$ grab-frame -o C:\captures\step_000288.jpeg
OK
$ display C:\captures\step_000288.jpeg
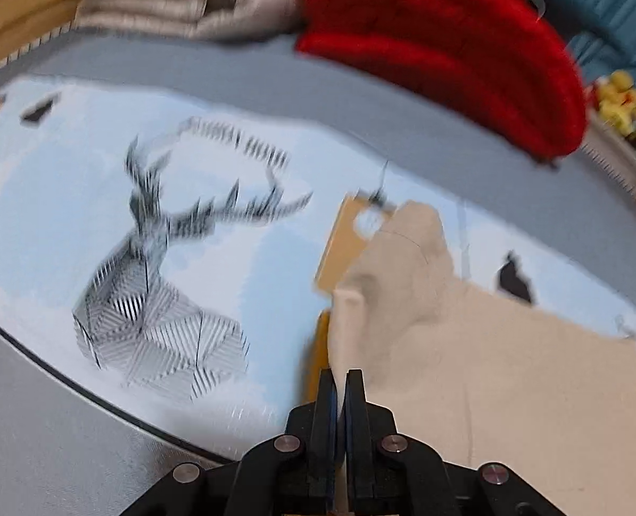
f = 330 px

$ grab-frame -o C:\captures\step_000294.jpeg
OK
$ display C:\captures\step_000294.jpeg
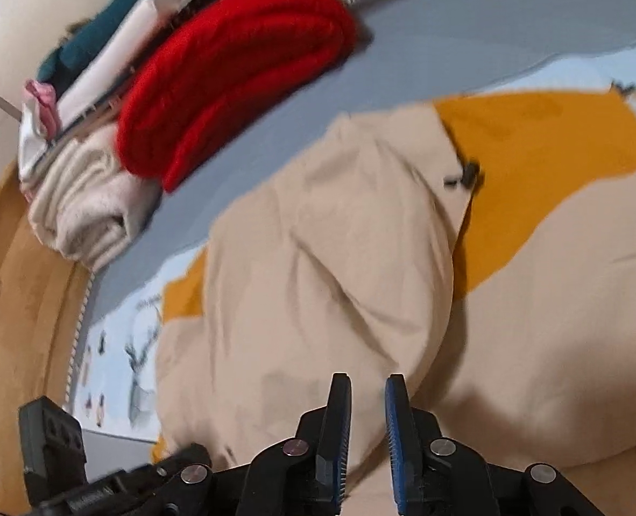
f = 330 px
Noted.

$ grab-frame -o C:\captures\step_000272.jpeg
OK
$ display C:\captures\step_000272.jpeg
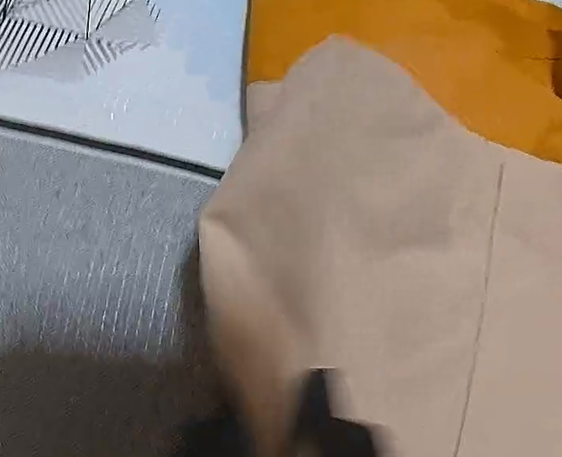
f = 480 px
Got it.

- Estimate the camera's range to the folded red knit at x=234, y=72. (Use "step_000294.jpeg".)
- 538 mm
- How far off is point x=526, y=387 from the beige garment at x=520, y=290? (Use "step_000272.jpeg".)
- 38 mm
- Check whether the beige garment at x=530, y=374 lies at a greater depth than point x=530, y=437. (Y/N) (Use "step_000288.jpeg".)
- Y
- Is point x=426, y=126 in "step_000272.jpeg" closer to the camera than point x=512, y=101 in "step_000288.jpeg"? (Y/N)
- Y
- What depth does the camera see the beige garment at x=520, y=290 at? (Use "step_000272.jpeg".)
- 173 mm
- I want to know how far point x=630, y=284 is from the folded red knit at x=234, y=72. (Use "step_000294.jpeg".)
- 641 mm
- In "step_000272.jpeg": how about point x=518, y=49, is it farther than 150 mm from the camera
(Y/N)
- Y
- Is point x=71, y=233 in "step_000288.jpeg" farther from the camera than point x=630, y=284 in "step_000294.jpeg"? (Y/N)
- Y
